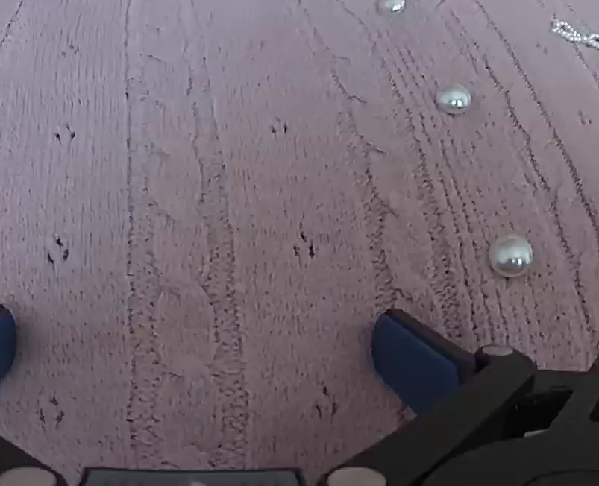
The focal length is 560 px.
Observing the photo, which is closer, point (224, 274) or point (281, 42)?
point (224, 274)

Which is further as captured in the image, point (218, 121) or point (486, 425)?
point (218, 121)

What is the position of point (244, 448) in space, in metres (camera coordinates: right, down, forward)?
(-0.011, 0.048, 0.124)

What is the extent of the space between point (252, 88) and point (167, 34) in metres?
0.046

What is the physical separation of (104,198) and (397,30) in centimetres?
14.2

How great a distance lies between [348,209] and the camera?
0.165 meters

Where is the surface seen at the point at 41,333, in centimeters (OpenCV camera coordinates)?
(-6.4, 2.4, 13.0)

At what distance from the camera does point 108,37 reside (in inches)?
7.85

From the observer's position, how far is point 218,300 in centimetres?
14.3

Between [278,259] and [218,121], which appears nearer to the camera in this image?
[278,259]

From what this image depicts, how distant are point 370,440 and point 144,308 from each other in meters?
0.066

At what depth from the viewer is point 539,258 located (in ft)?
0.536

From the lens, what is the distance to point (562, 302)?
15.6 centimetres

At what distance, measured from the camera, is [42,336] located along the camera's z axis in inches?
5.10

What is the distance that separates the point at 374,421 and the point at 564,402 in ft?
0.175

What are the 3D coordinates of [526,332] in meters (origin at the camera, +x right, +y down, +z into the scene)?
(0.065, 0.026, 0.150)

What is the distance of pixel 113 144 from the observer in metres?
0.168

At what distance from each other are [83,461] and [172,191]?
8.1 centimetres

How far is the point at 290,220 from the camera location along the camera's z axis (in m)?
0.160

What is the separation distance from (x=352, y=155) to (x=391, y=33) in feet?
0.251

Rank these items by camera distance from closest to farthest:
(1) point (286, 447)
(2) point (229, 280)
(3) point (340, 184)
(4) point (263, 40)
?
1. (1) point (286, 447)
2. (2) point (229, 280)
3. (3) point (340, 184)
4. (4) point (263, 40)

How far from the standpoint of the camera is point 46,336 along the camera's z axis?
130mm

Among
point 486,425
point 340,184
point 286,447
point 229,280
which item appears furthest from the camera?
point 340,184
